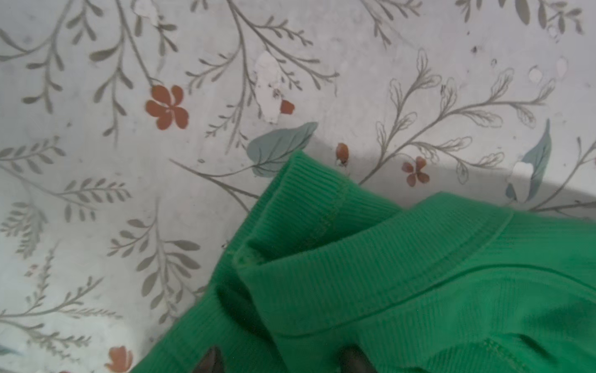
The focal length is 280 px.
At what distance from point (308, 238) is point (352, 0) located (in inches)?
3.76

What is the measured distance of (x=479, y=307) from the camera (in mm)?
103

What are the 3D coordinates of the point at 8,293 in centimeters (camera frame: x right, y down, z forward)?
(-12.6, 4.3, 11.4)

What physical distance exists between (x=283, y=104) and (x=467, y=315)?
4.11 inches

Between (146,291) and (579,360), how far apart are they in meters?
0.178

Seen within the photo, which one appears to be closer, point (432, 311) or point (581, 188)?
point (432, 311)

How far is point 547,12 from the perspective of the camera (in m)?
0.128

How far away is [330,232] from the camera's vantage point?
0.104 m

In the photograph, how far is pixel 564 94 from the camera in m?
0.128

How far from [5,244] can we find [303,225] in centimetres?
12.9

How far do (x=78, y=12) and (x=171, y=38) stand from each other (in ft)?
0.130

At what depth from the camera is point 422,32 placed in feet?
0.409

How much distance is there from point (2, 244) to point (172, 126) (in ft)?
0.287

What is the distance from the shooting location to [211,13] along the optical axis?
0.120 meters

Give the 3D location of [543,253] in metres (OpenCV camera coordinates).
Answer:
(0.091, 0.024, 0.106)

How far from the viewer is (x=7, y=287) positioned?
0.114 metres

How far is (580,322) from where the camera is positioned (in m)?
0.111

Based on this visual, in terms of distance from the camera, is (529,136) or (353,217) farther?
(529,136)

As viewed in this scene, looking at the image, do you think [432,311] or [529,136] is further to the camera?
[529,136]

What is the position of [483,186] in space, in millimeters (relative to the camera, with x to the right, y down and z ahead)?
(81, 1, 126)

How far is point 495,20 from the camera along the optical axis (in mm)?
127
